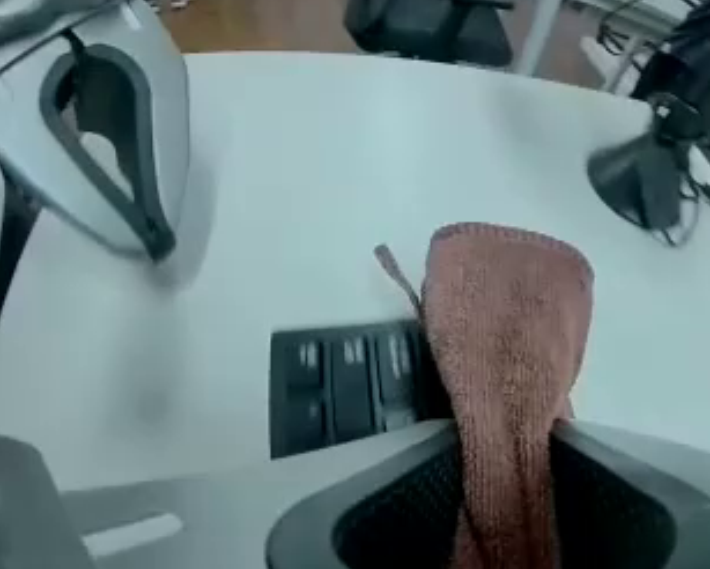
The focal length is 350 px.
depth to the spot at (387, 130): 0.250 meters
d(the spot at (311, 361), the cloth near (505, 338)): 0.086 meters
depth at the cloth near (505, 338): 0.098 meters
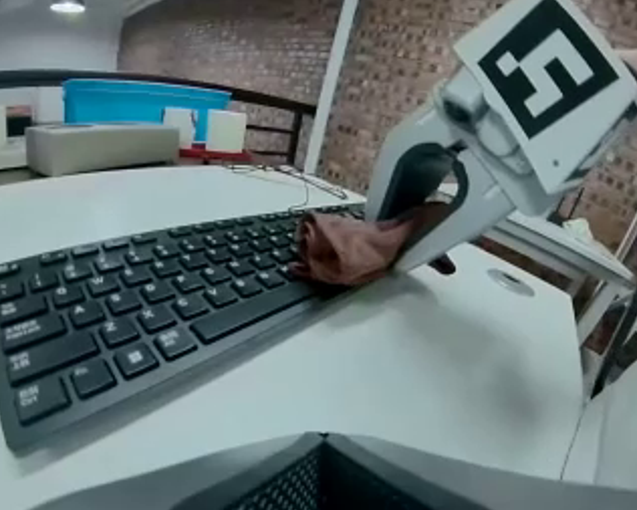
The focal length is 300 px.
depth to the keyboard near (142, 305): 0.141 meters
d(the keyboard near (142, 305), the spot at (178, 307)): 0.019 meters
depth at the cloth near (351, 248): 0.189 meters
